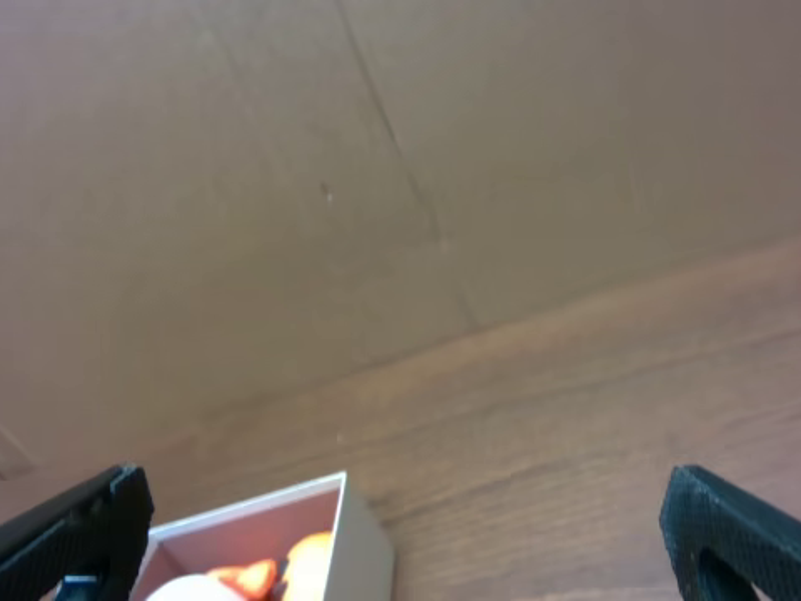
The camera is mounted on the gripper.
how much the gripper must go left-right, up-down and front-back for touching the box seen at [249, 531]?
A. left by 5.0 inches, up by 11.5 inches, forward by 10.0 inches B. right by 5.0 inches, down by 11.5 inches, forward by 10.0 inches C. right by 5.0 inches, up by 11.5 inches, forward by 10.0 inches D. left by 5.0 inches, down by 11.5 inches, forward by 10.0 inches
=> D
